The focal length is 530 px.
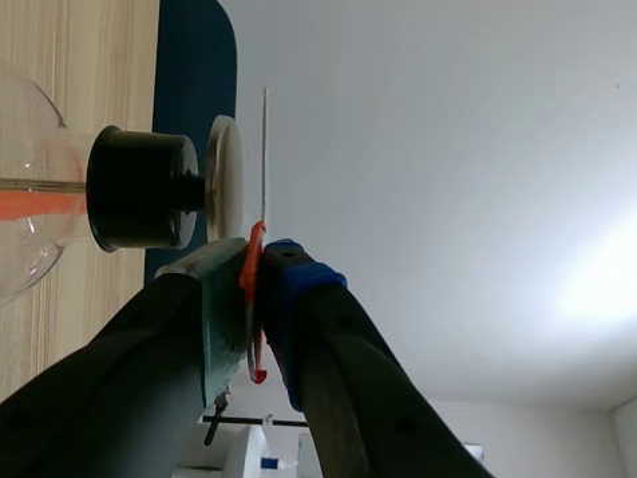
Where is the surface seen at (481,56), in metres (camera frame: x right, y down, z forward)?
(0.334, -0.374, 1.081)

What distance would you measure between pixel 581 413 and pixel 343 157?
2.053 m

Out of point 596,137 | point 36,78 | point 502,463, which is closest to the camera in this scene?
point 36,78

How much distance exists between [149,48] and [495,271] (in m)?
1.380

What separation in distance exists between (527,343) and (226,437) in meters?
1.348

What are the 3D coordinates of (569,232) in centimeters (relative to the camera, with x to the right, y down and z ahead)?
(71.4, -1.9, 149.9)

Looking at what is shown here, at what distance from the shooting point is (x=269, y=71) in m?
1.126

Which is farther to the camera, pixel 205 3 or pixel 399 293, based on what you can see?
pixel 399 293

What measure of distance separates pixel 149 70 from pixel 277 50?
0.598 m

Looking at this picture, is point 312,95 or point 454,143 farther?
point 454,143

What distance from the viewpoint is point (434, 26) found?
103.3cm

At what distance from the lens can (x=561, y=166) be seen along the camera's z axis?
4.277 feet

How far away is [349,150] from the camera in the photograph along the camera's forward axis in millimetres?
1291

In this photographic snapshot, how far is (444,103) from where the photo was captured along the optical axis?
117.3 cm

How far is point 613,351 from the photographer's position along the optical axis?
206.5 centimetres

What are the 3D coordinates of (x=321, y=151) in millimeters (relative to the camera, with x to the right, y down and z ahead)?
(8, -215, 1298)

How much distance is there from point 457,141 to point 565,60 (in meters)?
0.282

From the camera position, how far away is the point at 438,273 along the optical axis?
1.694m

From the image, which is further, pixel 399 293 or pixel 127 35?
pixel 399 293

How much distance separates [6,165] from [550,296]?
1848 millimetres

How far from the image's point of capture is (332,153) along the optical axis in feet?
4.267

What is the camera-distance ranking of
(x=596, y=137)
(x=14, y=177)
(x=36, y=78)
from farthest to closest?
1. (x=596, y=137)
2. (x=36, y=78)
3. (x=14, y=177)

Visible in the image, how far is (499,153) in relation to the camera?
1276mm
